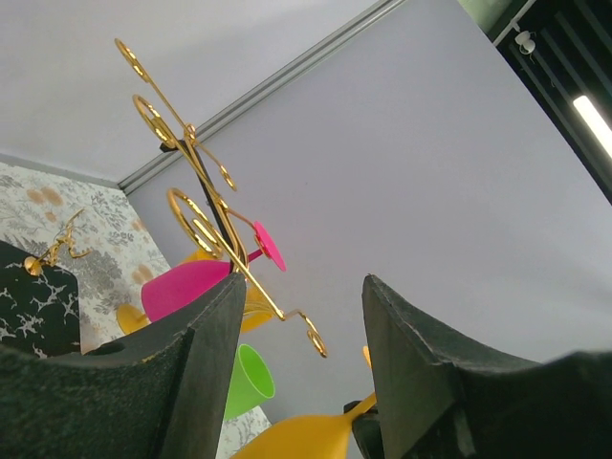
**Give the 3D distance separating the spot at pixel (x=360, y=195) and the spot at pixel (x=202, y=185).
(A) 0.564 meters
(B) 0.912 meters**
A

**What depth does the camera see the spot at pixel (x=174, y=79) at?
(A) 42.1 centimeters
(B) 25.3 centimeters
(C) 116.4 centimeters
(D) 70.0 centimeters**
D

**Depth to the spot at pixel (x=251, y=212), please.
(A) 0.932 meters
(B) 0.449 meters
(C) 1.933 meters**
A

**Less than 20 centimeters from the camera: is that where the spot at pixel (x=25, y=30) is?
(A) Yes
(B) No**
B

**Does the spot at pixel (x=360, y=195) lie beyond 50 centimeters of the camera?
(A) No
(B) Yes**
B

